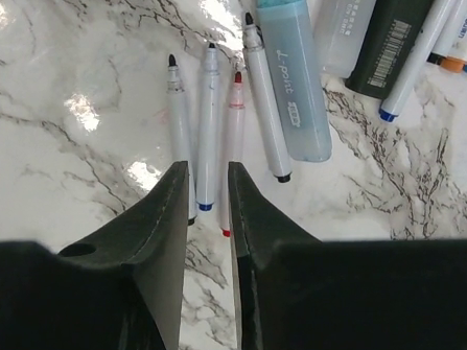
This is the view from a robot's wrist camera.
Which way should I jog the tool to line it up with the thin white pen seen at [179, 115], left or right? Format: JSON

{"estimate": "left"}

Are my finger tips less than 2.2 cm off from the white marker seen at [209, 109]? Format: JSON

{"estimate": false}

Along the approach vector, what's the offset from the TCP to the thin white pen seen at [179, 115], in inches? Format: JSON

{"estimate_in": 1.9}

